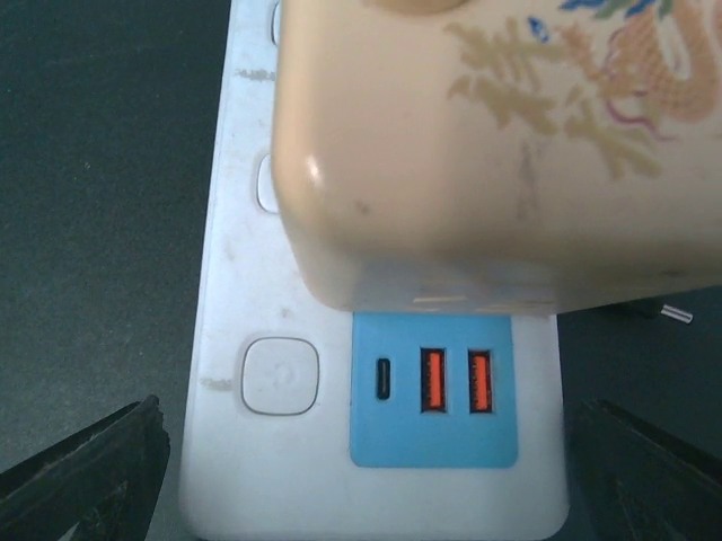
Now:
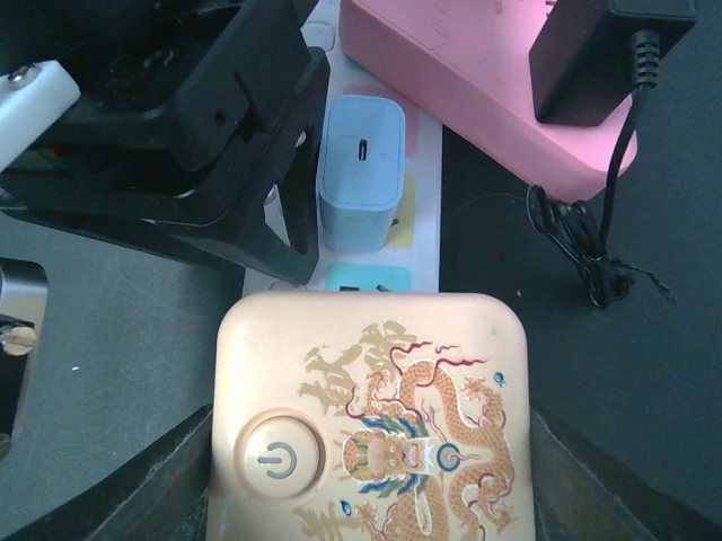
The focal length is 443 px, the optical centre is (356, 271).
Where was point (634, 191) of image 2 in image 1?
out of view
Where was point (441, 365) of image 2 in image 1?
out of view
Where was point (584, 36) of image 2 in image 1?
out of view
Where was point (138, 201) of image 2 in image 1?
moved
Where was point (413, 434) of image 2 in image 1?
moved
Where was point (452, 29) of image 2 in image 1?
out of view
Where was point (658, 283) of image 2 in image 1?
out of view
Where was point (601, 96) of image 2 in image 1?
out of view
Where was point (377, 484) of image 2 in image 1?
moved
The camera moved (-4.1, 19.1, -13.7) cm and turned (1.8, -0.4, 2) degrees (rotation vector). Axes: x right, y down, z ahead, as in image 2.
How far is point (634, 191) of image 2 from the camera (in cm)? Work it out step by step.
Same point in image 1: out of view, so can't triangulate
Depth by eye ≈ 23.0 cm
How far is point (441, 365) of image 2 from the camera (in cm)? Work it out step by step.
Same point in image 1: out of view, so can't triangulate
Depth by eye ≈ 8.6 cm
